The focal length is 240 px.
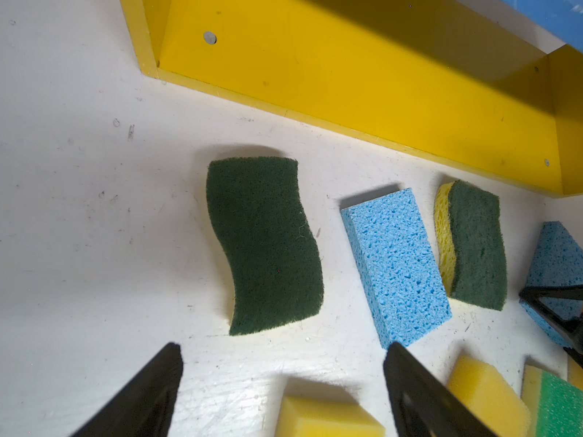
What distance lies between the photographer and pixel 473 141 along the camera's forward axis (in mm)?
286

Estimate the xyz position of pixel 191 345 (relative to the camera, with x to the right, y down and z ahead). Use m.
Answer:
(-0.069, 0.081, 0.167)

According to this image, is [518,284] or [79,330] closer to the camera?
[79,330]

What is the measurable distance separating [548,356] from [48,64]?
1.792ft

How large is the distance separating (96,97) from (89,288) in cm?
12.0

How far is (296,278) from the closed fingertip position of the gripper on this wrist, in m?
0.080

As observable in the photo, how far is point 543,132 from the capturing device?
341 millimetres

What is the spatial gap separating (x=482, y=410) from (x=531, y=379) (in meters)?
0.107

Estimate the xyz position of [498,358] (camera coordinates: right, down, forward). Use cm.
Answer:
(21.9, 13.9, 27.3)

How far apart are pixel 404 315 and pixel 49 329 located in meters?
0.252

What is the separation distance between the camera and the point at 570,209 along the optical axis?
363 millimetres

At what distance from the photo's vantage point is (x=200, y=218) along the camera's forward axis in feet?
0.586

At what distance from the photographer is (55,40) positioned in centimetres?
15.7

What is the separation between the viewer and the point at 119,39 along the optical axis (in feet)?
0.562

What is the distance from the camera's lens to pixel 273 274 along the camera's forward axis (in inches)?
6.65

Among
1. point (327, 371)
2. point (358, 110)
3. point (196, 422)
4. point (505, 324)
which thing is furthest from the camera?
point (505, 324)

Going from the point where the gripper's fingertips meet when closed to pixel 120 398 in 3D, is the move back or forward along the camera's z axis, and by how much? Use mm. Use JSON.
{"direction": "back", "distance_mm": 30}

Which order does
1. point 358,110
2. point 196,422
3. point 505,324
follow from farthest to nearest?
point 505,324, point 358,110, point 196,422

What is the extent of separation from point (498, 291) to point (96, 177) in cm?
35.9

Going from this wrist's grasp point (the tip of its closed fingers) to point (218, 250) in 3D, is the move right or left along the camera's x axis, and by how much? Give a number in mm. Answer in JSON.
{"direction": "left", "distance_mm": 51}

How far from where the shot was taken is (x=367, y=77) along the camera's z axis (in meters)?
0.239

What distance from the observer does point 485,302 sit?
247mm

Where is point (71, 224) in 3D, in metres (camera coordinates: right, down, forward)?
(-0.139, 0.004, 0.149)

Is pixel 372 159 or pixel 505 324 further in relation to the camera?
pixel 505 324

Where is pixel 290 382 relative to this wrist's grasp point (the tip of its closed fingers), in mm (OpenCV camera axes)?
(3, 68, 93)

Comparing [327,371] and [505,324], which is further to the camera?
[505,324]

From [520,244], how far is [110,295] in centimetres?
42.6
